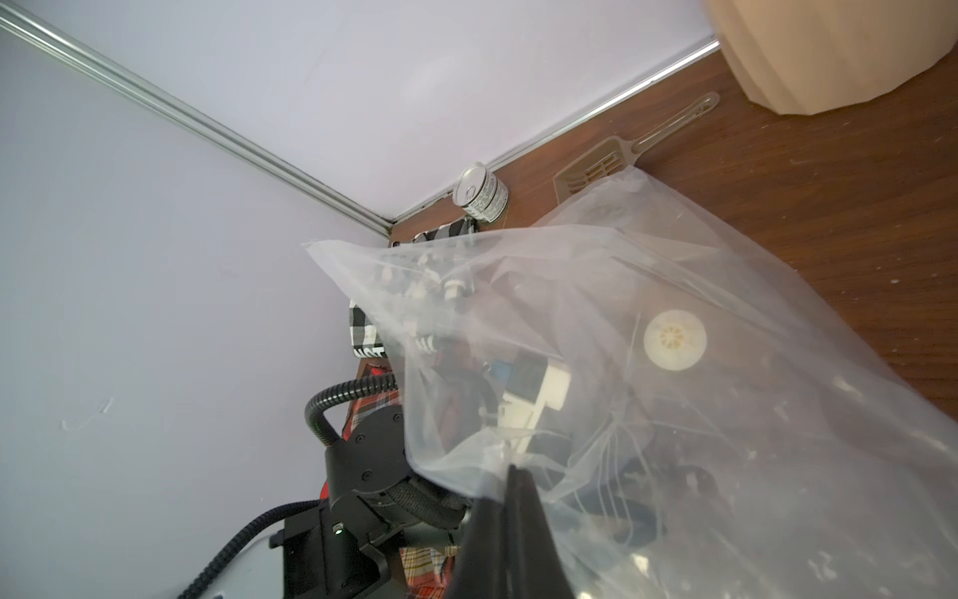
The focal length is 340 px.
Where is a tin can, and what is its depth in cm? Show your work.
Pixel: (480, 192)
Edge pixels: (460, 177), (503, 210)
Size in pixels = √((503 − 460)² + (210 − 177)²) = 54 px
Actual size ≈ 9.8 cm
Distance = focal length × actual size / size in pixels = 340 × 9.8 / 54 = 61.7 cm
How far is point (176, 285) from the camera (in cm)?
63.3
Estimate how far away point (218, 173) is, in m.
0.712
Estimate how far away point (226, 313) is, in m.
0.681
